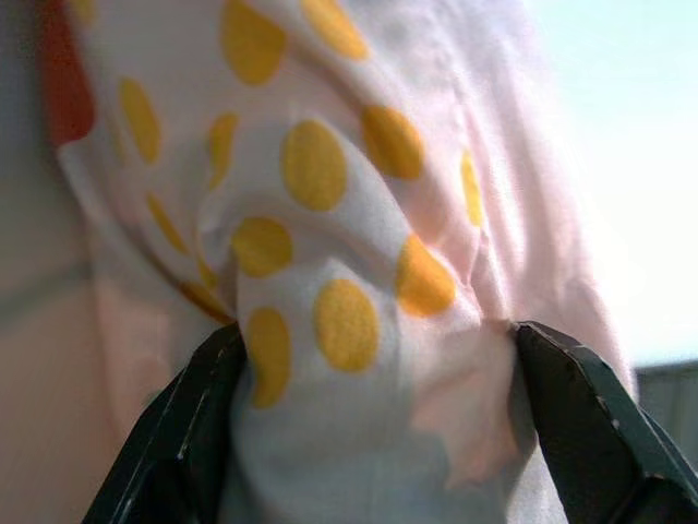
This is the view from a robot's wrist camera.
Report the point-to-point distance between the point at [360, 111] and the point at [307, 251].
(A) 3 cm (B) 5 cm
A
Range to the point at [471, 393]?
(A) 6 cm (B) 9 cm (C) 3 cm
B
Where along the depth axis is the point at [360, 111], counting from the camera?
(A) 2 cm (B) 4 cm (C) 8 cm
C
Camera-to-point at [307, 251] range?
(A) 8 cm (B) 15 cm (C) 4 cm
A
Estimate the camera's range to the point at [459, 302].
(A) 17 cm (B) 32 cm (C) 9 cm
C
